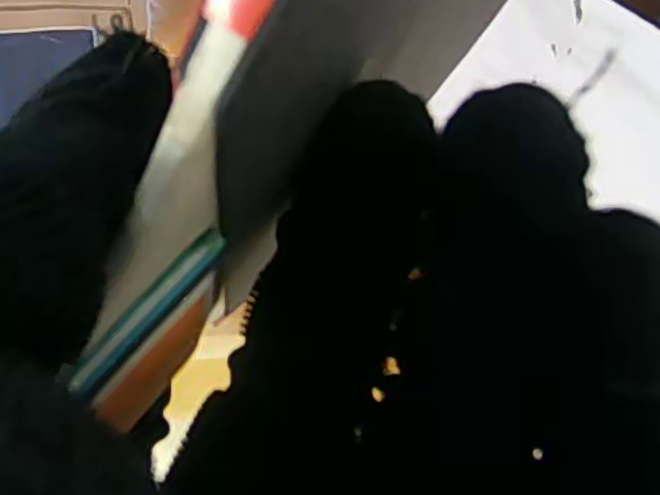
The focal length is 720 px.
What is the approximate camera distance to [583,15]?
36.9 centimetres

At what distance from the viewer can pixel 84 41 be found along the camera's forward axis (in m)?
0.684

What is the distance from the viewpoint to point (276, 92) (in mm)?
90

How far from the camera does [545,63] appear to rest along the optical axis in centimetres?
39.9

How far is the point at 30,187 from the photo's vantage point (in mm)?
68

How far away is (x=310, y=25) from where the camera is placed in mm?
86

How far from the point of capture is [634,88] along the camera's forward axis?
1.140 ft

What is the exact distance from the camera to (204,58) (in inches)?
3.11
